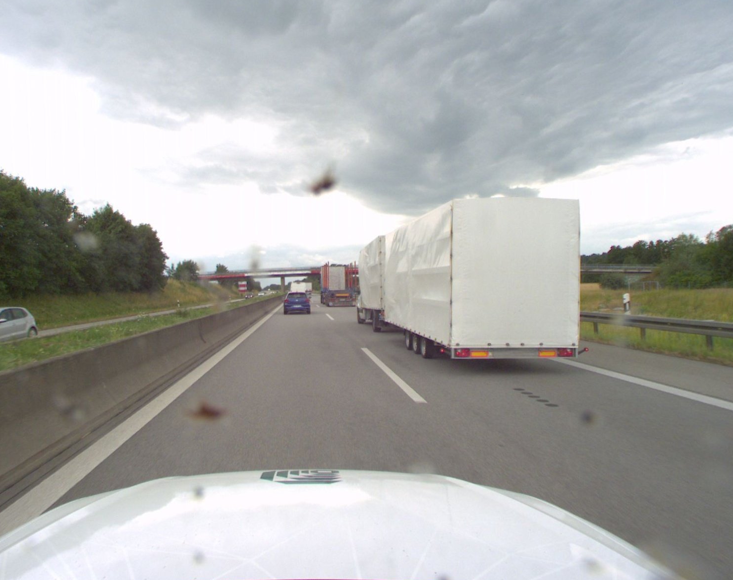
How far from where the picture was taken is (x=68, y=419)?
15.1ft

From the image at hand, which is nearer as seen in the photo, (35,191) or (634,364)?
(634,364)

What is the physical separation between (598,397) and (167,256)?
7365cm

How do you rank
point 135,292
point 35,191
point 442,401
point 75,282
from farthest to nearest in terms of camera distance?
point 135,292, point 75,282, point 35,191, point 442,401

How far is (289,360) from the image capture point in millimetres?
10332

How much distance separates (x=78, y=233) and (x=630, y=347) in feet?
154

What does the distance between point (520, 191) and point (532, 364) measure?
2567mm

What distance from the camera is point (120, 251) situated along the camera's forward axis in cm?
5351

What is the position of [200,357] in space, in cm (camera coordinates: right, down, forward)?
(-385, 154, 1058)

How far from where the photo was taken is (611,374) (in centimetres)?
890

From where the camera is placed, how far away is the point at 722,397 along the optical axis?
280 inches

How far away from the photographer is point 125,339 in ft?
22.5

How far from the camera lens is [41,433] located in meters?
4.09

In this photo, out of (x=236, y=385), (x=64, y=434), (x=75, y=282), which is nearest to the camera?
(x=64, y=434)

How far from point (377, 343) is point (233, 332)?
203 inches

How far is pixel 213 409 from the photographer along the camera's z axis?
6033mm

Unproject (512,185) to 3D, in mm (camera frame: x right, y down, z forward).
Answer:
(2085, -1532, 7588)

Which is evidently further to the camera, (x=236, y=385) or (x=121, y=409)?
(x=236, y=385)

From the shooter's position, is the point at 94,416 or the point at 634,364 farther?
the point at 634,364

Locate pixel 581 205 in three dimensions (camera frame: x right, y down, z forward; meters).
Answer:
(3.12, -1.26, 7.79)

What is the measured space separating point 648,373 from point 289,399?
6226 mm

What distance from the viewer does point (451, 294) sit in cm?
867

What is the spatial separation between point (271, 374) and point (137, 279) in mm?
57182
